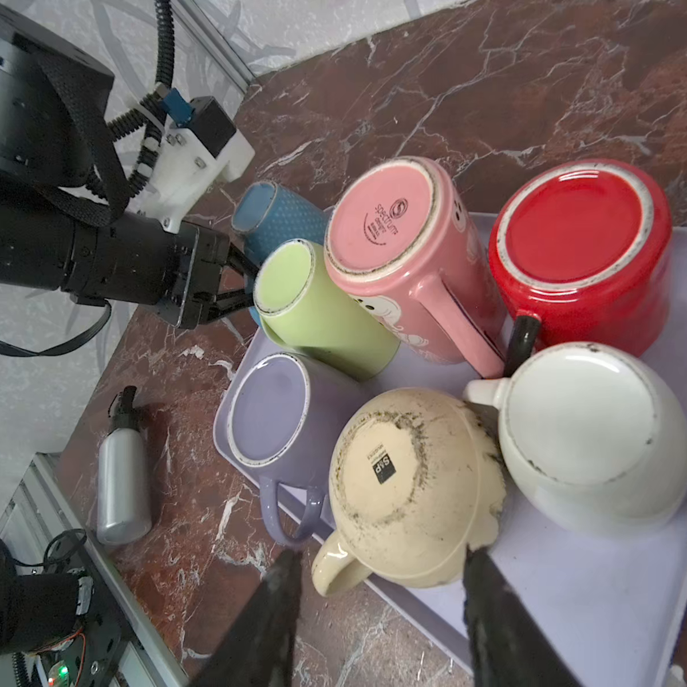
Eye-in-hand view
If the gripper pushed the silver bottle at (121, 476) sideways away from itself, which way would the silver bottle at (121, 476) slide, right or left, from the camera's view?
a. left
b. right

a

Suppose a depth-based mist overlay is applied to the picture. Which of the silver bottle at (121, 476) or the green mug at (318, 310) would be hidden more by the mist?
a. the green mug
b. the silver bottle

b

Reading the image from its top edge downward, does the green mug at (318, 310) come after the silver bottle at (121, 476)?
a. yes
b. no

b

